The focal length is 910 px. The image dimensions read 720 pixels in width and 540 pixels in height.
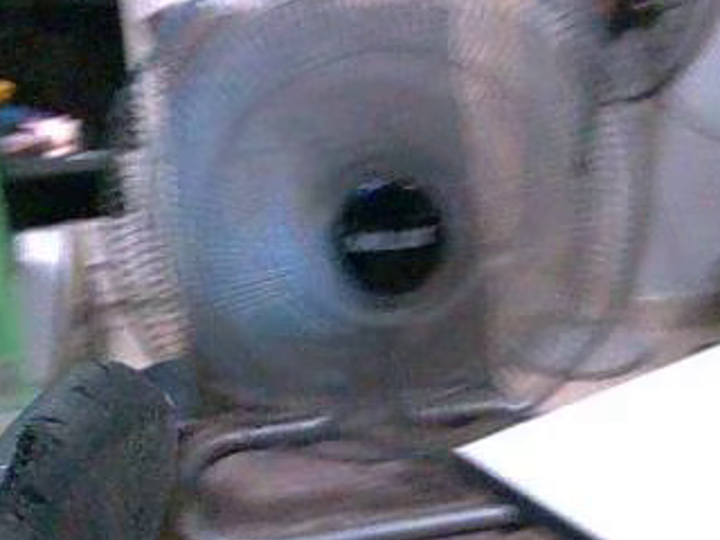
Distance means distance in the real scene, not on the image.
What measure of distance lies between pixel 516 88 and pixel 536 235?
0.15 metres

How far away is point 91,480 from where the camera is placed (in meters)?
0.08

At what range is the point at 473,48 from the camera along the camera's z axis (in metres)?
0.87

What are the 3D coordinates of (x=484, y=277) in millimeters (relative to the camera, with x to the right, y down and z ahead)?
(129, 10, 941)

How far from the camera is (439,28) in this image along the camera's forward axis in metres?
0.85

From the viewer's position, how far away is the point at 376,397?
951mm

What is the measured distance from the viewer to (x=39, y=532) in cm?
7.0

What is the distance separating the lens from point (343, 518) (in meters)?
0.81

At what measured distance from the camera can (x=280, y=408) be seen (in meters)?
0.93

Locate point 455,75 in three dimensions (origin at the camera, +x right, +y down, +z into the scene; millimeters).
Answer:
(90, -180, 867)

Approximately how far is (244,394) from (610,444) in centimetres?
54.1

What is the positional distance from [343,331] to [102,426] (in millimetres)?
830

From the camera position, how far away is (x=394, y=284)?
90.0 cm

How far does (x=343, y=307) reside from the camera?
899mm

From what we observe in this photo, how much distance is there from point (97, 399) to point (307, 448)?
0.82m

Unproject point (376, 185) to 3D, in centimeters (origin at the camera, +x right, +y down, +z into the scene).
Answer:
(1.6, -7.7, 86.7)
